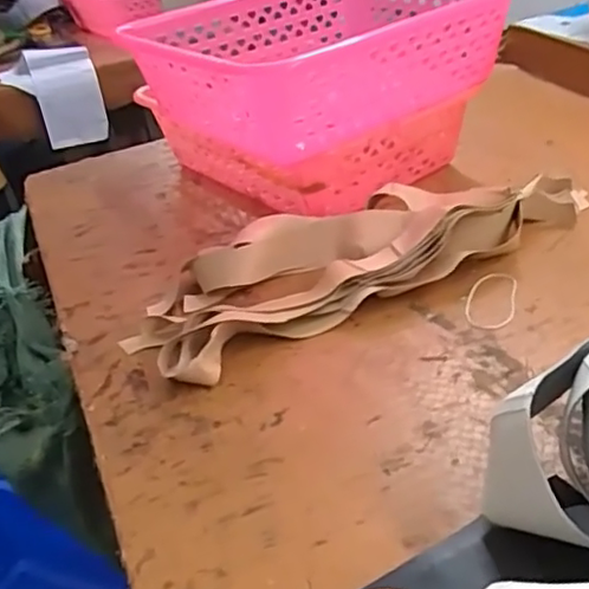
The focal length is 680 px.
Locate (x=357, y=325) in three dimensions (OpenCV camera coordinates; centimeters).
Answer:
(6.4, 3.0, 67.1)

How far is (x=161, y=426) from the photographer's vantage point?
591mm

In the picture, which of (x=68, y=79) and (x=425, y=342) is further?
(x=68, y=79)

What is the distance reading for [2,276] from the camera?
2.862 feet

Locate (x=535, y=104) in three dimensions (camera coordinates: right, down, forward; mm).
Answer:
(386, -304, 1057)

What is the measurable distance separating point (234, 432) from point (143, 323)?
18.4 cm

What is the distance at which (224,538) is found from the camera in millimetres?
494

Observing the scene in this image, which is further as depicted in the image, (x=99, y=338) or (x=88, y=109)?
(x=88, y=109)

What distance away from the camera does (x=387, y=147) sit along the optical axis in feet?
2.606

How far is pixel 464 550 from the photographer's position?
436mm

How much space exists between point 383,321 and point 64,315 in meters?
0.344

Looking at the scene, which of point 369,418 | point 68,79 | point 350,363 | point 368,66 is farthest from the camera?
point 68,79

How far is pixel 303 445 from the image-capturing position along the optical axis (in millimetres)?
556

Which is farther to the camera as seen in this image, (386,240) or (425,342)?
(386,240)

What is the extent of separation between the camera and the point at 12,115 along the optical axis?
1.454 meters

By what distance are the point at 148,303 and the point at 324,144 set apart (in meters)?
0.255

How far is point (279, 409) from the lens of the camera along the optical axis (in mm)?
588

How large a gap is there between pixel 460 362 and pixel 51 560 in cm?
101.6

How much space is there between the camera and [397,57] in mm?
711

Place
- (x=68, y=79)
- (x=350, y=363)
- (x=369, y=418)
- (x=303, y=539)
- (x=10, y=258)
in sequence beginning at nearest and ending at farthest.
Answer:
1. (x=303, y=539)
2. (x=369, y=418)
3. (x=350, y=363)
4. (x=10, y=258)
5. (x=68, y=79)

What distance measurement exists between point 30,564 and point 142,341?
830 mm

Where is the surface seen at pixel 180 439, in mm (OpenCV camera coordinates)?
(-93, 119, 578)

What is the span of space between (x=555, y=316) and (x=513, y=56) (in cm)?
77.4
